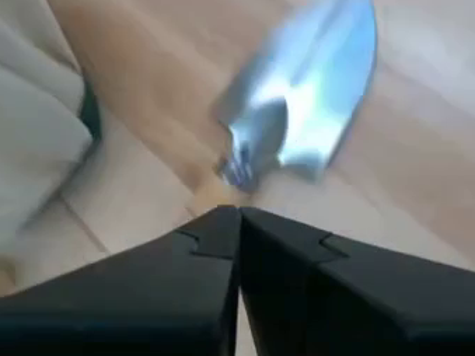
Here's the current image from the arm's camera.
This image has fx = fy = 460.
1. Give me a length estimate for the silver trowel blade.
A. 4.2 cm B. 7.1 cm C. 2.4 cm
B
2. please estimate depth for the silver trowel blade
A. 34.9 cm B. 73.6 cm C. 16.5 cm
C
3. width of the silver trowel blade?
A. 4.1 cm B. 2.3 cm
A
